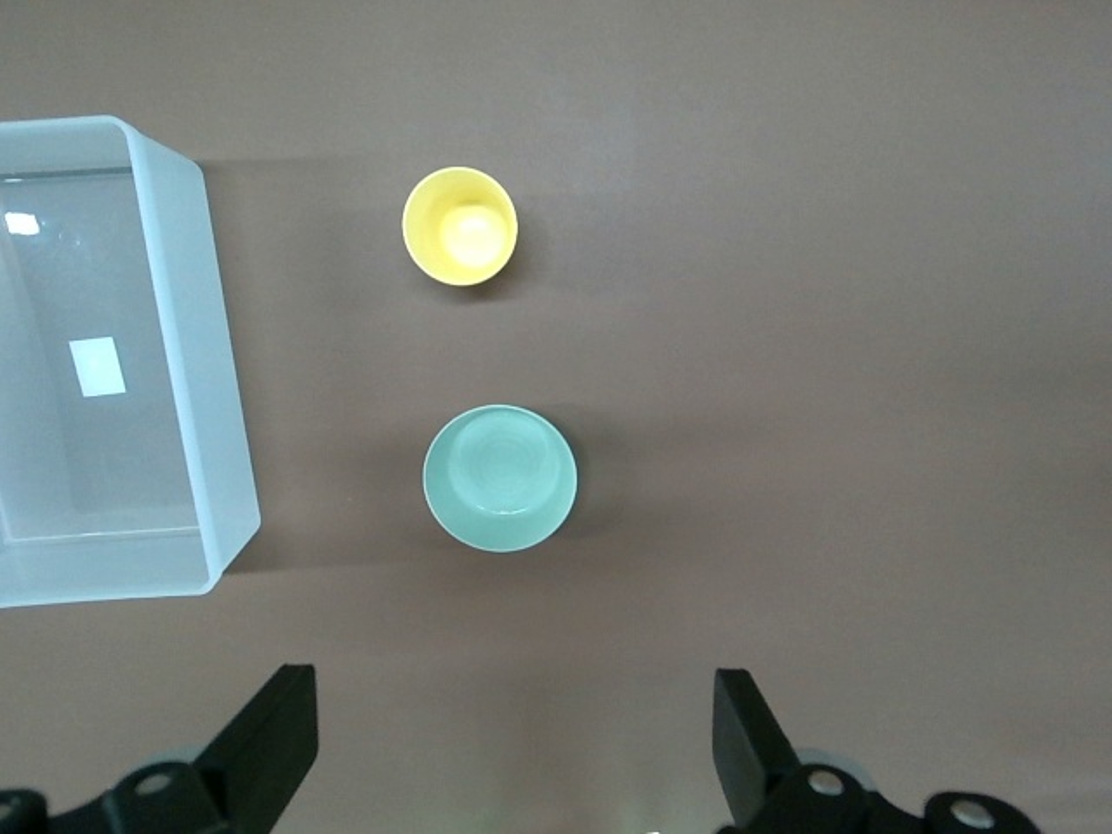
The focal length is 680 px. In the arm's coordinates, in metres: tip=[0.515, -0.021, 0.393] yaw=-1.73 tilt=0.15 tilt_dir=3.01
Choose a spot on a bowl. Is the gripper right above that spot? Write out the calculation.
Bowl: at (501, 478)
Going straight down, the gripper lands at: (546, 383)
Gap right in the picture ≈ -0.041 m
Gap up in the picture ≈ -0.080 m
Picture right, in the arm's axes = (cos(yaw), sin(yaw)) = (cos(-1.73), sin(-1.73)) = (-0.159, -0.987)
Picture up, in the arm's axes = (-sin(yaw), cos(yaw)) = (0.987, -0.159)
Move = gap right × picture right + gap up × picture up = -0.041 × (-0.159, -0.987) + (-0.080) × (0.987, -0.159) = (-0.072, 0.053) m
Target = tip + move = (0.515, -0.021) + (-0.072, 0.053) = (0.443, 0.032) m
Distance to move = √((-0.072)² + 0.053²) = 0.089 m
Lined up (within 0.02 m)? 0.089 ≥ 0.02, so no
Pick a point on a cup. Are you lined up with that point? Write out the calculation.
Cup: at (461, 228)
Going straight down, the gripper lands at: (546, 383)
Gap right in the picture ≈ -0.064 m
Gap up in the picture ≈ 0.125 m
Picture right, in the arm's axes = (cos(yaw), sin(yaw)) = (cos(-1.73), sin(-1.73)) = (-0.159, -0.987)
Picture up, in the arm's axes = (-sin(yaw), cos(yaw)) = (0.987, -0.159)
Move = gap right × picture right + gap up × picture up = -0.064 × (-0.159, -0.987) + 0.125 × (0.987, -0.159) = (0.134, 0.043) m
Target = tip + move = (0.515, -0.021) + (0.134, 0.043) = (0.649, 0.022) m
Distance to move = √(0.134² + 0.043²) = 0.141 m
Lined up (within 0.02 m)? 0.141 ≥ 0.02, so no
